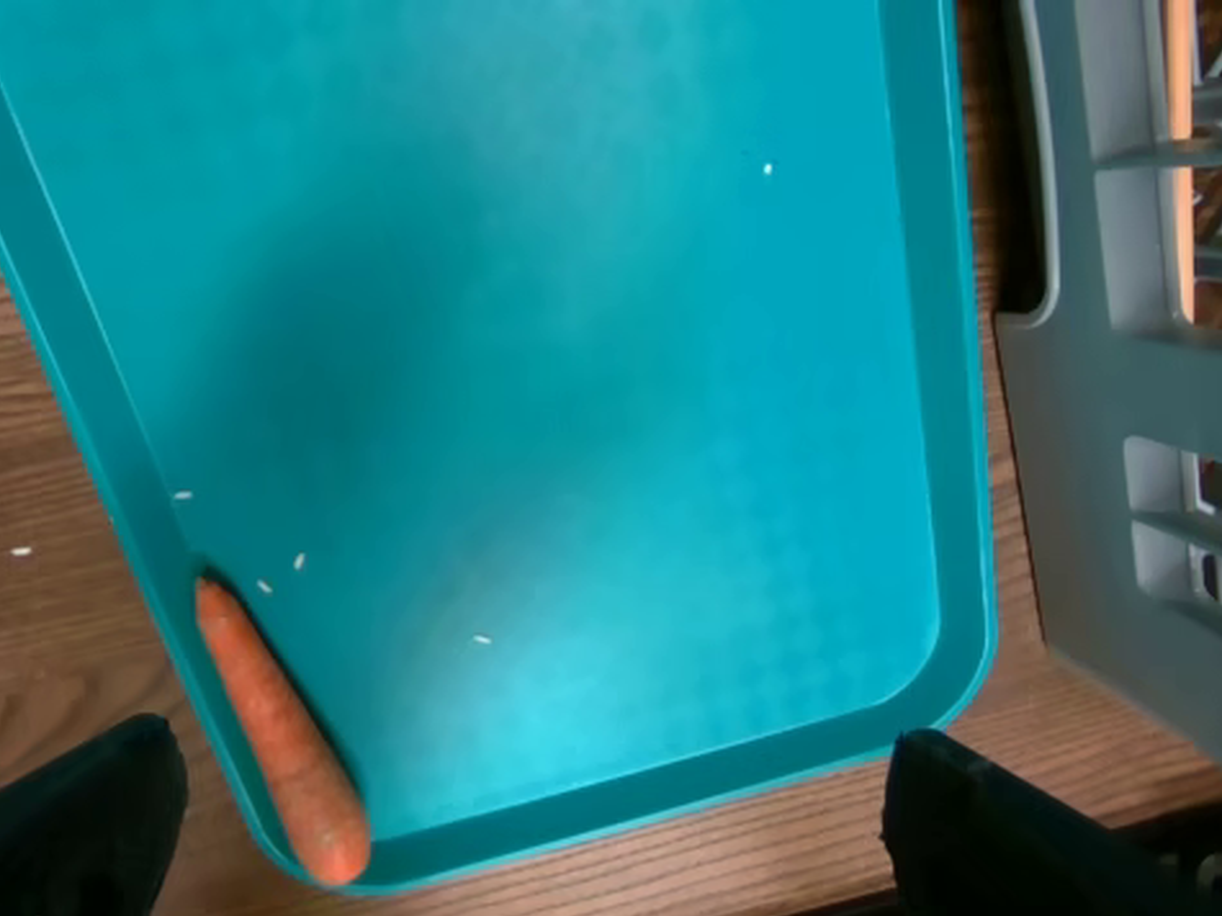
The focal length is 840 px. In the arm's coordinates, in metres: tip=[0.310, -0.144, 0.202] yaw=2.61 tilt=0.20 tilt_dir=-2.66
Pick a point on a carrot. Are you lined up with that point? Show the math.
Carrot: pixel (315, 798)
Spot straight below the gripper: (474, 394)
Offset right in the picture ≈ -0.060 m
Offset up in the picture ≈ -0.146 m
Picture right, in the arm's axes = (cos(yaw), sin(yaw)) = (cos(2.61), sin(2.61)) = (-0.862, 0.507)
Picture up, in the arm's axes = (-sin(yaw), cos(yaw)) = (-0.507, -0.862)
Move = offset right * picture right + offset up * picture up = -0.060 * (-0.862, 0.507) + (-0.146) * (-0.507, -0.862) = (0.126, 0.095) m
Target = tip + move = (0.310, -0.144) + (0.126, 0.095) = (0.436, -0.049) m
Length of the move = sqrt(0.126^2 + 0.095^2) = 0.158 m
Lined up (within 0.02 m)? 0.158 >= 0.02, so no
